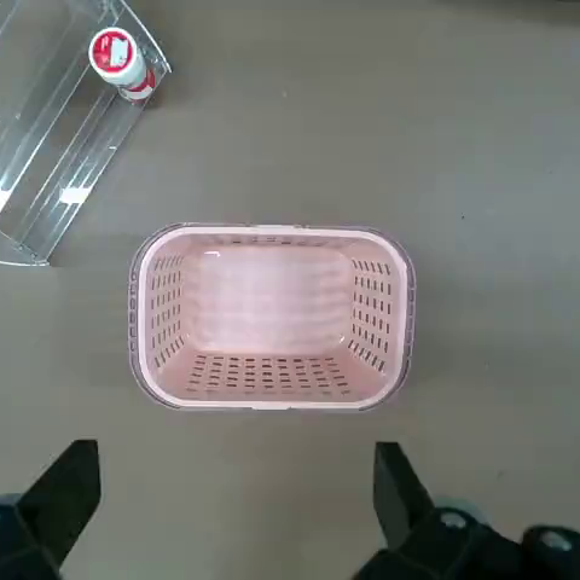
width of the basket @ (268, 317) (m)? about 0.20 meters
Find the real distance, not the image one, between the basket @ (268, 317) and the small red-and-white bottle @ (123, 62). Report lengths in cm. about 36 centimeters
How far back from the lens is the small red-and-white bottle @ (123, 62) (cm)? about 51 centimeters
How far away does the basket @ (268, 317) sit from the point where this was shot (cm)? about 67 centimeters
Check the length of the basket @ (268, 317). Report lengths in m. about 0.30 meters
